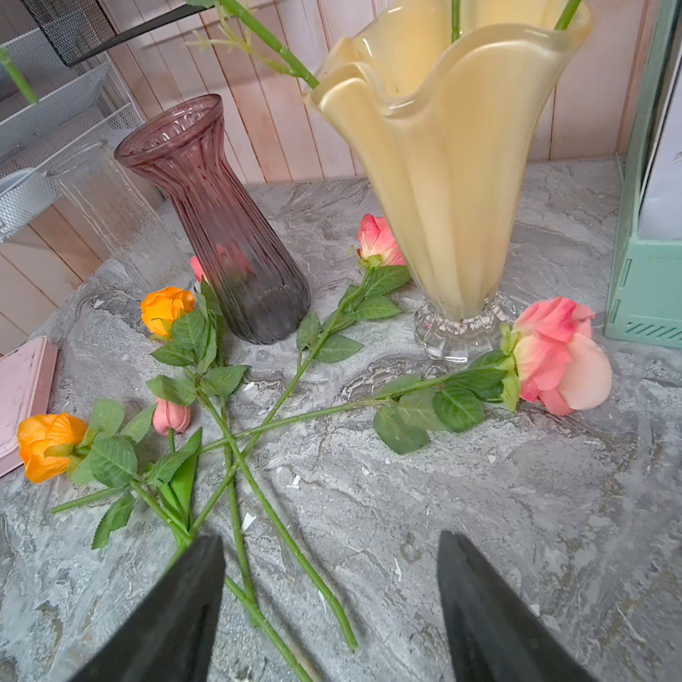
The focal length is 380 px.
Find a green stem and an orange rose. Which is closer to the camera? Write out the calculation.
Green stem: pixel (266, 505), depth ≈ 30.1 cm
Orange rose: pixel (46, 432), depth ≈ 38.3 cm
Comparison: 30.1 < 38.3
Closer to the camera: green stem
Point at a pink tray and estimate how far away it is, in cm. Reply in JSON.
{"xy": [16, 389], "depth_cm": 50.3}
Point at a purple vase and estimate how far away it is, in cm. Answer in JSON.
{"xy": [175, 150], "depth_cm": 29.2}
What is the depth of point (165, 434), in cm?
39.1
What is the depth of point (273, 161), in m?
0.727
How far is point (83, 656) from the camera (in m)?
0.289
